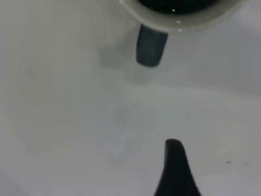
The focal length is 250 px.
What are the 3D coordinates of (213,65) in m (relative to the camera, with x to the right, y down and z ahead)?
(0.079, -0.036, 0.250)

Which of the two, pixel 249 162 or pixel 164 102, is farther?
pixel 249 162

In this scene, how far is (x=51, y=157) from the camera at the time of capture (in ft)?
1.131

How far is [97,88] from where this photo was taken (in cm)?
27.6

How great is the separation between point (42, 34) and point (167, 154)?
194 millimetres

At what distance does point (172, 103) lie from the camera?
11.00 inches

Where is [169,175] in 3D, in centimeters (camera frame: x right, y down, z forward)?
(1.3, 2.7, 9.1)

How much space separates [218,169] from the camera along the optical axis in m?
0.331

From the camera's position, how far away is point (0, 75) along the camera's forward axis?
0.277 metres

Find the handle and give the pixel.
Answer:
(151, 47)

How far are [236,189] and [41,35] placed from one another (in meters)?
0.317

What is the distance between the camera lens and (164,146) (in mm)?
316

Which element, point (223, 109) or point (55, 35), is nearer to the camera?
point (55, 35)

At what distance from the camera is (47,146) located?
333mm

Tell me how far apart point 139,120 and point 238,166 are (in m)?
0.144

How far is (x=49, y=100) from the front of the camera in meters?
0.291

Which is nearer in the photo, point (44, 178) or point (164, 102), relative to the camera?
point (164, 102)

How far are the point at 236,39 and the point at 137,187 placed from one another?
0.243 meters
